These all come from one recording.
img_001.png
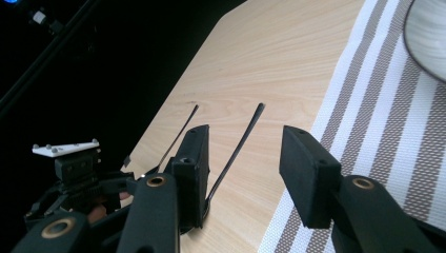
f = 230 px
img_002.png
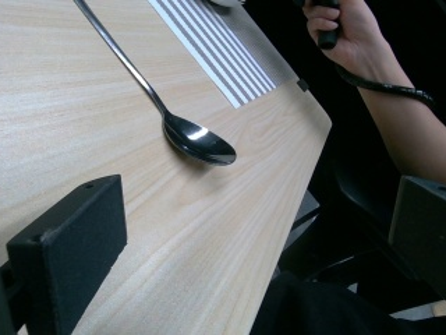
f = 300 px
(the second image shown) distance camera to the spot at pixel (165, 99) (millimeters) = 203
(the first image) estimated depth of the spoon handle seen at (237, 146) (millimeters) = 281
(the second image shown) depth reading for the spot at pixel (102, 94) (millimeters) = 164
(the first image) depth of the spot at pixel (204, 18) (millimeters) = 1303
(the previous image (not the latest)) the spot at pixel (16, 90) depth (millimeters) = 897
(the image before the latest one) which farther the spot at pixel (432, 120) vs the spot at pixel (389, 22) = spot at pixel (389, 22)
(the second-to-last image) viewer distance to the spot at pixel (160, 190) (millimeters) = 65
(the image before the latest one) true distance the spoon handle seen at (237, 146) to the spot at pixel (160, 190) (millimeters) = 219
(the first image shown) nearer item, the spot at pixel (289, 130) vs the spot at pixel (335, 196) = spot at pixel (335, 196)
